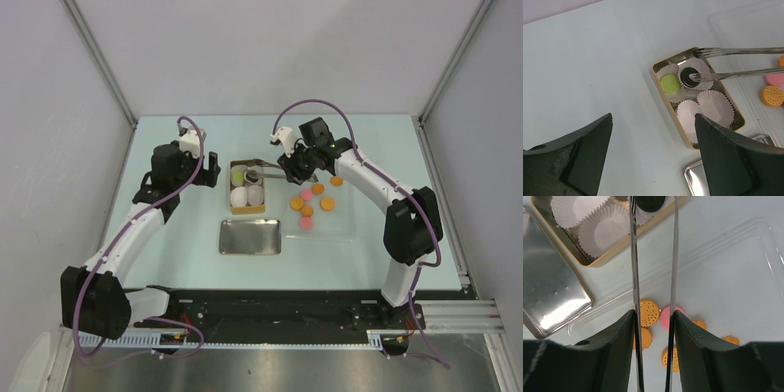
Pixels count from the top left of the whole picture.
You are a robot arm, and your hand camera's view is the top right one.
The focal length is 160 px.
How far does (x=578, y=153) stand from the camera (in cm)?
8.5

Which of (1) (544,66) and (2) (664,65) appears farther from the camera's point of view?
(1) (544,66)

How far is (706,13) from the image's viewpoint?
43.0 cm

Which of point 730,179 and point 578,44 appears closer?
point 730,179

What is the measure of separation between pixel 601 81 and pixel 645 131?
15.9 centimetres

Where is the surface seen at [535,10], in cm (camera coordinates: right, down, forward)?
(-30.6, -22.7, 40.7)

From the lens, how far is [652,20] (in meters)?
0.43

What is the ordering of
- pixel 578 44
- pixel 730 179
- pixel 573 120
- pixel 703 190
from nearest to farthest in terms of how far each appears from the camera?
pixel 730 179 → pixel 703 190 → pixel 573 120 → pixel 578 44

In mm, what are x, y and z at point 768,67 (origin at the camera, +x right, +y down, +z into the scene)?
(274, -77, 380)

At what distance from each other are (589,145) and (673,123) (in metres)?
0.26

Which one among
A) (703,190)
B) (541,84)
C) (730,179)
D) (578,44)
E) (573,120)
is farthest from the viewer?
(578,44)

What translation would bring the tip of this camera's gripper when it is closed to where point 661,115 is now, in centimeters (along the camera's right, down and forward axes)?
(1.5, 1.8, 20.1)

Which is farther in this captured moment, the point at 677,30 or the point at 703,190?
the point at 677,30

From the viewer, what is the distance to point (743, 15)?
0.42 m

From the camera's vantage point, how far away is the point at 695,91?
341 millimetres

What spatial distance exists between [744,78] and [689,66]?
0.448 feet

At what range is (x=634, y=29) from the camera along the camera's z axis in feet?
1.37

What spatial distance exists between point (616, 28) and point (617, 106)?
21.5cm

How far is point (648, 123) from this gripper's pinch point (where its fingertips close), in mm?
200

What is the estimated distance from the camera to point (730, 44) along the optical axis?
15.77 inches

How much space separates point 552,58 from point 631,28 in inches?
8.38

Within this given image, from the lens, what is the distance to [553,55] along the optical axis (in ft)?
1.31

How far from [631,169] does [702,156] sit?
0.758 ft

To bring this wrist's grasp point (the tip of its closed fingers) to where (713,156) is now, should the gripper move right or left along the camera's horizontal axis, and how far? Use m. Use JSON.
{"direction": "right", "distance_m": 0.040}

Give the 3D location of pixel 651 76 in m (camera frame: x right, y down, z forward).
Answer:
(-0.008, -0.055, 0.378)

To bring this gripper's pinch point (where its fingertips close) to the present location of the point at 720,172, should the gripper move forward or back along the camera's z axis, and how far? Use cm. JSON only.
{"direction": "back", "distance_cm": 5.6}

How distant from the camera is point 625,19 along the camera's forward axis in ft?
1.41
